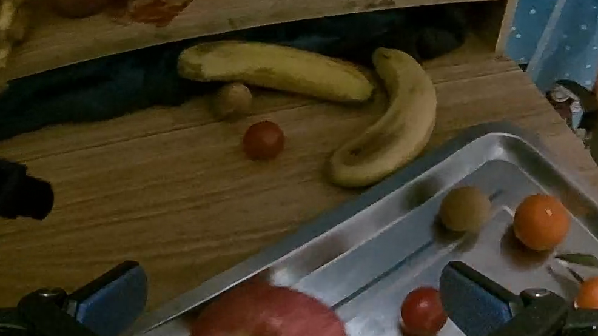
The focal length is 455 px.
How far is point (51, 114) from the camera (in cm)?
32.5
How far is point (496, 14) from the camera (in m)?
0.351
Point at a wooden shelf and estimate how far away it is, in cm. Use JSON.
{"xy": [289, 6], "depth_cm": 30.8}
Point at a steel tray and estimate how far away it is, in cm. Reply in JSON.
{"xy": [501, 144], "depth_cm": 28.7}
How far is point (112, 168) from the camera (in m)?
0.303
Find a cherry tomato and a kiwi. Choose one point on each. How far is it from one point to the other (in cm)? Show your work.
Cherry tomato: pixel (423, 312), depth ≈ 20.5 cm
Kiwi: pixel (231, 100), depth ≈ 31.0 cm
Offset across the image ≈ 15.6 cm
Depth offset = 31.0 - 20.5 = 10.5 cm
Distance = √(offset across the image² + depth offset²) = √(15.6² + 10.5²) = 18.8 cm
